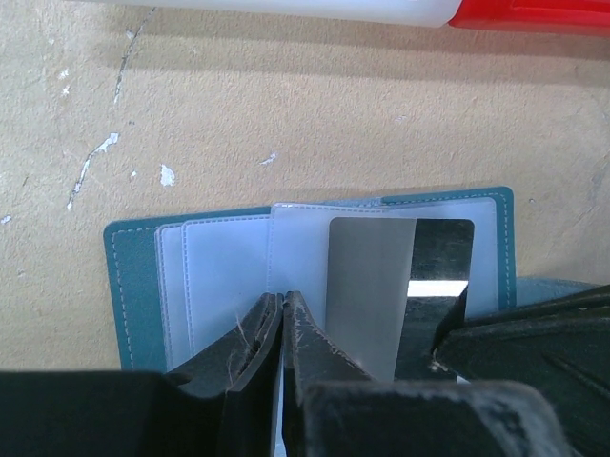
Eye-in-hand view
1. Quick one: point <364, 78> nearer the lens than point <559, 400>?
No.
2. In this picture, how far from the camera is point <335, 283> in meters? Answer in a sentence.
The photo places point <335, 283> at a depth of 0.156 meters.
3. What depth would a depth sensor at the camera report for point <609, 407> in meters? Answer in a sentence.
Looking through the camera, point <609, 407> is about 0.122 meters away.
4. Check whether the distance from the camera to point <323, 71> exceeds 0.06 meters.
Yes.
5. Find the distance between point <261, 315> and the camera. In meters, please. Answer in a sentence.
The photo places point <261, 315> at a depth of 0.112 meters.
